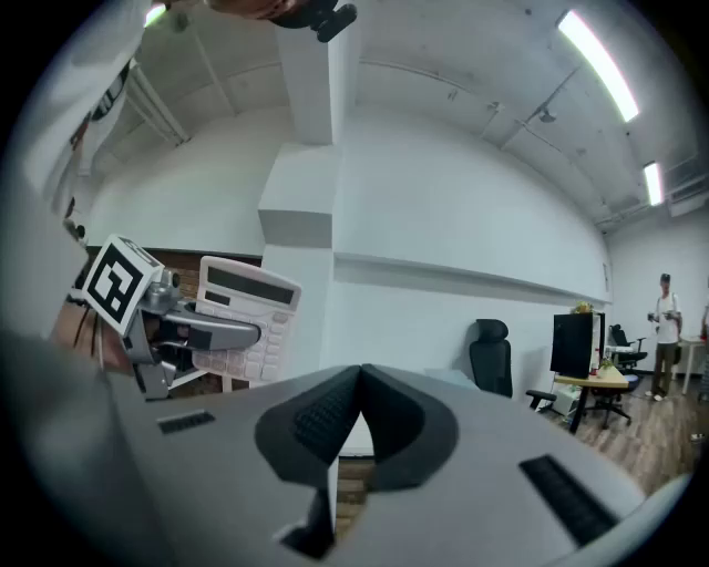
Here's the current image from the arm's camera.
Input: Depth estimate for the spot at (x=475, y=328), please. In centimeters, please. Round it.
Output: 113
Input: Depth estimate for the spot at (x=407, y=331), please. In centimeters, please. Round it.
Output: 108
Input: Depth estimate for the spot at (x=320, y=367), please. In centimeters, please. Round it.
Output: 84
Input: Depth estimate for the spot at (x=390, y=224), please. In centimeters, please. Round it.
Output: 100
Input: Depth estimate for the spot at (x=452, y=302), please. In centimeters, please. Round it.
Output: 114
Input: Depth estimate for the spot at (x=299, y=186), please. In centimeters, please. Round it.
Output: 81
